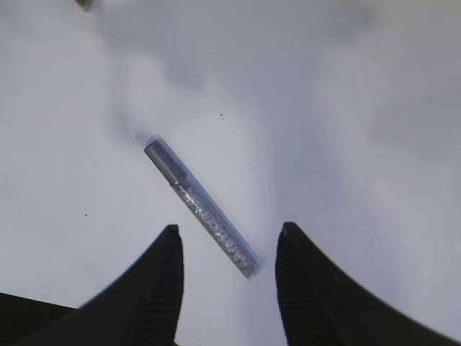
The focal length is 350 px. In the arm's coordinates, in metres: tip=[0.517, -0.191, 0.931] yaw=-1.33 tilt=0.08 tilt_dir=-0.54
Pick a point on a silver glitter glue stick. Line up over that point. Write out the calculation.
Silver glitter glue stick: at (181, 180)
Going straight down, the gripper lands at: (213, 126)
Gap right in the picture ~ -0.023 m
Gap up in the picture ~ -0.035 m
Picture right, in the arm's axes = (cos(yaw), sin(yaw)) = (cos(-1.33), sin(-1.33)) = (0.238, -0.971)
Picture up, in the arm's axes = (-sin(yaw), cos(yaw)) = (0.971, 0.238)
Move = gap right * picture right + gap up * picture up = -0.023 * (0.238, -0.971) + (-0.035) * (0.971, 0.238) = (-0.039, 0.014) m
Target = tip + move = (0.517, -0.191) + (-0.039, 0.014) = (0.478, -0.177) m
Distance to move = sqrt((-0.039)**2 + 0.014**2) = 0.041 m
Lined up to begin with (within 0.02 m)? 0.041 >= 0.02, so no
